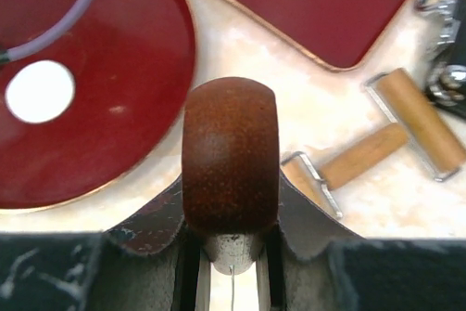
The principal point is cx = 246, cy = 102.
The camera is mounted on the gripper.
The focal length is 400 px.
Query: Camera-frame coordinates of the neat round white wrapper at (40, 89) (x right, y down, z forward), in cm?
Result: (-19.9, -1.2, 38.4)
Query: Please state where the small wooden roller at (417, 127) is relative to the camera as three numbers (x, y, z) in cm, using axes x right, y down, z forward.
Result: (15.9, 2.4, 37.3)
Query: Express the location of the brown wooden handle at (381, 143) relative to the camera as a 3D vector in cm, with the axes being x right, y down, z forward.
Result: (12.3, 3.8, 36.5)
